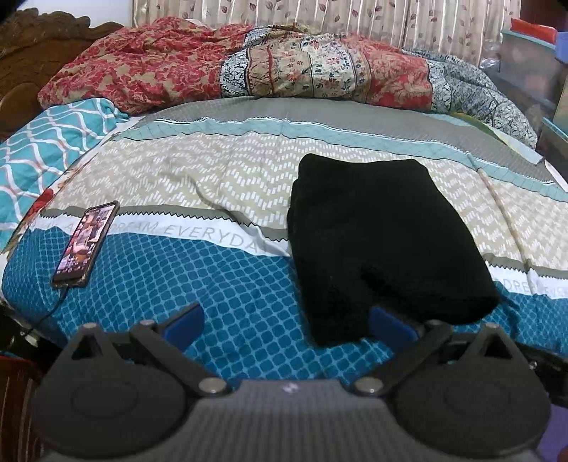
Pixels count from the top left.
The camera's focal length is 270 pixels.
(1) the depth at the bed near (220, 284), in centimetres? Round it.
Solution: 25 cm
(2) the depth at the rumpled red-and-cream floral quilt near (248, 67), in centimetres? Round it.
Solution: 62 cm
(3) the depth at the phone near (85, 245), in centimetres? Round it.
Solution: 28 cm
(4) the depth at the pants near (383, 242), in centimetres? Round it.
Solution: 22 cm
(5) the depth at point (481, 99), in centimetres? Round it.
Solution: 62 cm
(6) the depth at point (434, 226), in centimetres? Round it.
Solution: 23 cm
